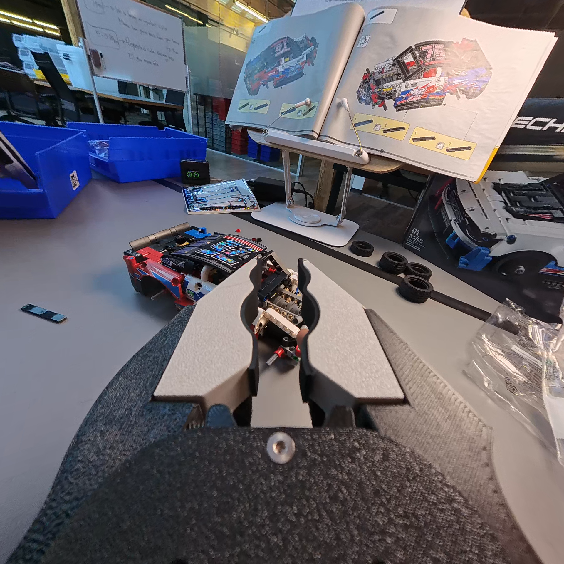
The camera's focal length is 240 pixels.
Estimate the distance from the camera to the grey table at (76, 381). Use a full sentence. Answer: Seen from the camera, the grey table at (76, 381) lies at a depth of 19.6 cm.
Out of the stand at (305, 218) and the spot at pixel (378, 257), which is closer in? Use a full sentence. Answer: The nearer to the camera, of the stand at (305, 218) and the spot at pixel (378, 257), is the spot at pixel (378, 257).
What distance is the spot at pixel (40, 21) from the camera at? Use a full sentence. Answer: The range from the camera to the spot at pixel (40, 21) is 434.2 cm.
